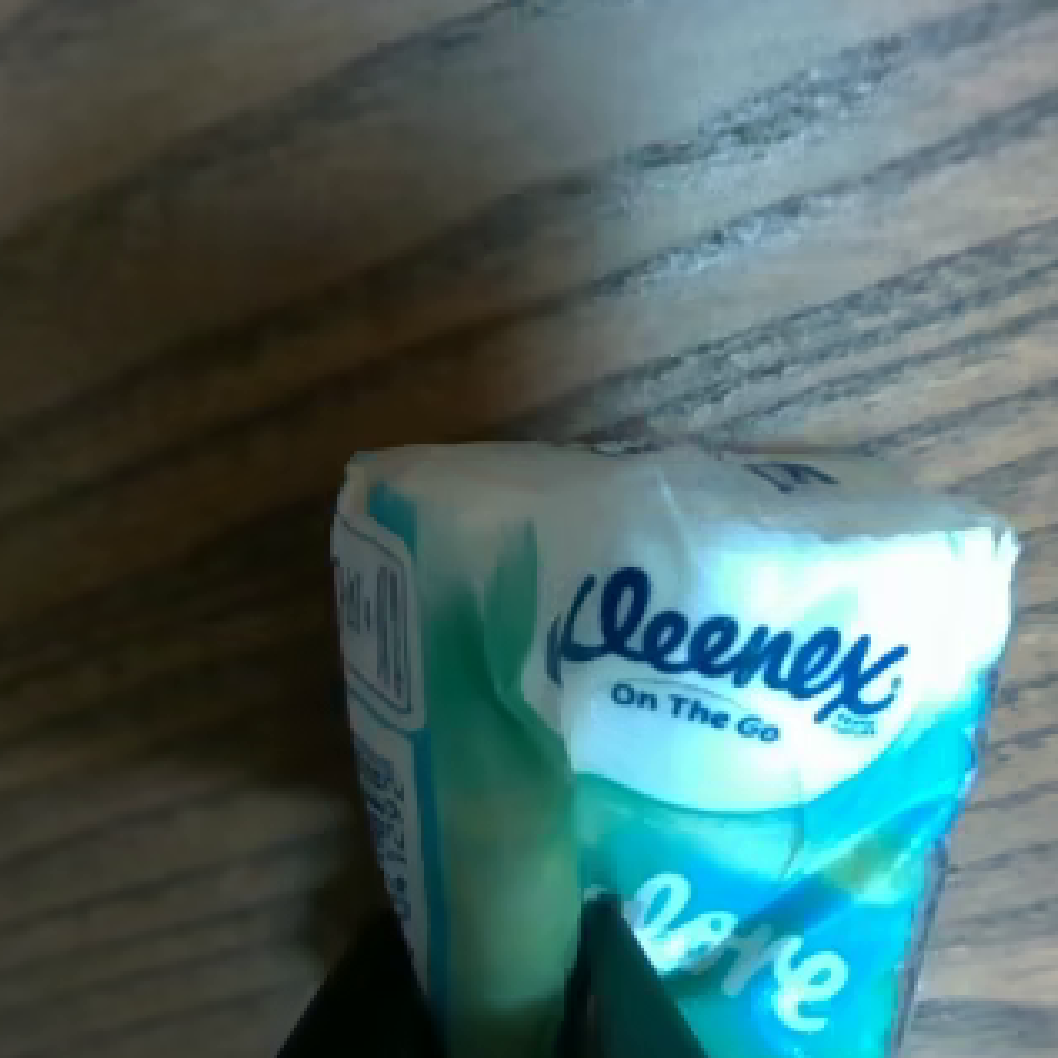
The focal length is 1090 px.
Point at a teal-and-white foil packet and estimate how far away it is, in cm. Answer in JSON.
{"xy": [672, 635], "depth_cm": 7.5}
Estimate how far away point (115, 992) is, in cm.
11.7
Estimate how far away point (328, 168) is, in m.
0.093
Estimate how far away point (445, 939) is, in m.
0.076
